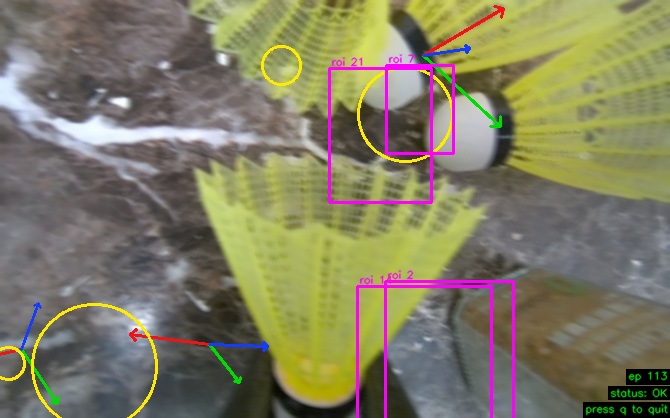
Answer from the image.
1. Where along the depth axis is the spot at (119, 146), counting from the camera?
3.8 inches, roughly.
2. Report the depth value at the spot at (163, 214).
I'd say 4.0 inches.
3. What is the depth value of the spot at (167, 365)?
The spot at (167, 365) sits about 4.1 inches away.
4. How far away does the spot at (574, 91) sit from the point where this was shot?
Close to 3.7 inches.
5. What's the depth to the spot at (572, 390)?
Depth: 3.2 inches.
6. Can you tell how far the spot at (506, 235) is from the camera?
Maybe 5.2 inches.
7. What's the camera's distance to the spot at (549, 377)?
3.4 inches or so.
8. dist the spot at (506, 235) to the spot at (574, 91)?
Somewhere around 2.4 inches.
